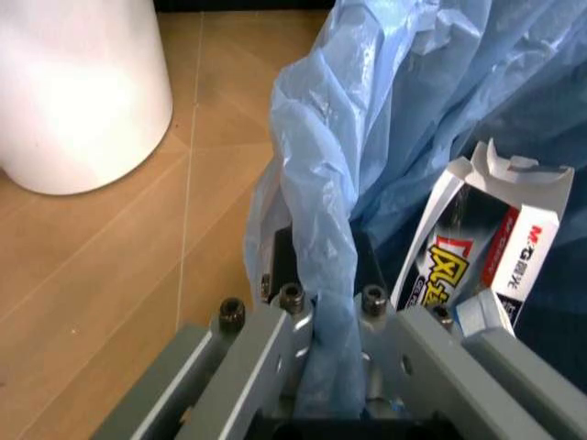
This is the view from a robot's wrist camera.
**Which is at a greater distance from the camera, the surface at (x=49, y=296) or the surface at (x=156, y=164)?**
surface at (x=156, y=164)

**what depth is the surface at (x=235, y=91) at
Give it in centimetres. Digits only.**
71.6

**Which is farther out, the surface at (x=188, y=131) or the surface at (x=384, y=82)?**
surface at (x=188, y=131)

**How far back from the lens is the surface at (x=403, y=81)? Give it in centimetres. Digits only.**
16.3

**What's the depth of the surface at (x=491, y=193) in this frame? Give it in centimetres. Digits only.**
17.3

